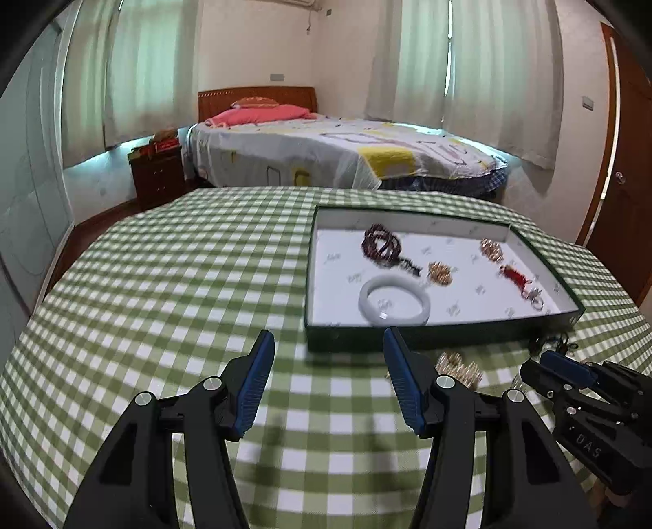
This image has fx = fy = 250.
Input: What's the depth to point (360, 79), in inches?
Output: Approx. 76.1 in
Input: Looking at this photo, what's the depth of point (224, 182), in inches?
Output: Approx. 51.3 in
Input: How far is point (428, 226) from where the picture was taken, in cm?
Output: Approx. 35.0 cm
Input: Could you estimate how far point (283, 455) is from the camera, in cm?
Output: Approx. 12.4 cm
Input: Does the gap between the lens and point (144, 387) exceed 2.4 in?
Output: Yes
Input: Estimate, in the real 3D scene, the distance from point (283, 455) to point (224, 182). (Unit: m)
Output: Approx. 1.464 m
